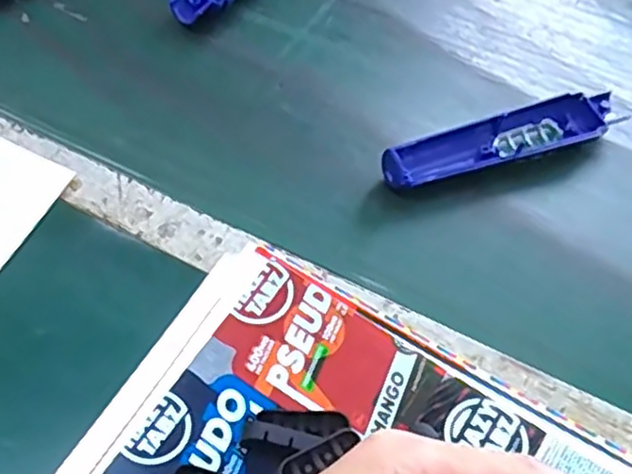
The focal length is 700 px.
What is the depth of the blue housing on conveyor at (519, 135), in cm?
46.7
